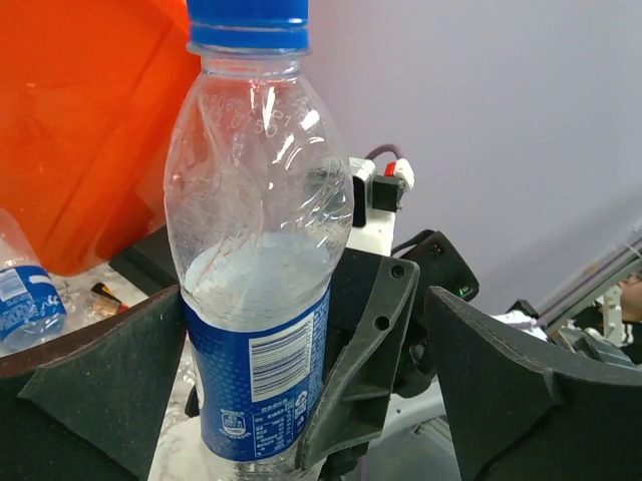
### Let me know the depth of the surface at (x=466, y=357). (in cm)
That's 10.6 centimeters.

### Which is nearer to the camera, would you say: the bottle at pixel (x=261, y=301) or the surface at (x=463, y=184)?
the bottle at pixel (x=261, y=301)

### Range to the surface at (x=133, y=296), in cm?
That's 57.0 centimeters.

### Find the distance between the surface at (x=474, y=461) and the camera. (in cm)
Its depth is about 10.2 centimeters.

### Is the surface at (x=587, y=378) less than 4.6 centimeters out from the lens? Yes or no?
No

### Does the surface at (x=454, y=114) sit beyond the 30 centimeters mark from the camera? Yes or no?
Yes

